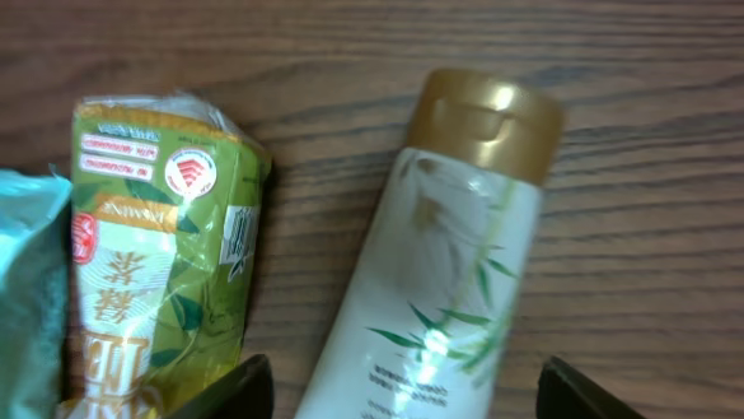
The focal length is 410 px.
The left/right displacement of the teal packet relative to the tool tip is 14cm left.
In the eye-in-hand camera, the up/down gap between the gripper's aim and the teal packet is 2cm up.
